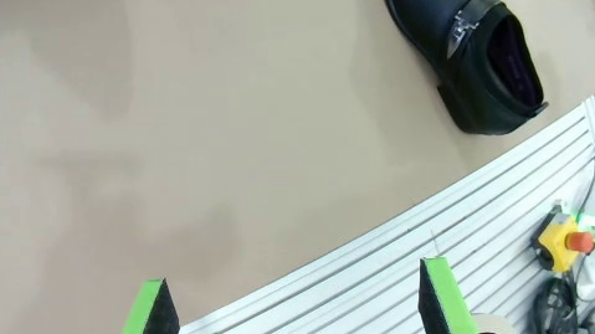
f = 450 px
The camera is 383 mm above the table.
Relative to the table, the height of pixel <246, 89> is 0 mm.
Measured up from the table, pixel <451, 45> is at 57 mm.
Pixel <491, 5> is 93 mm above the table.
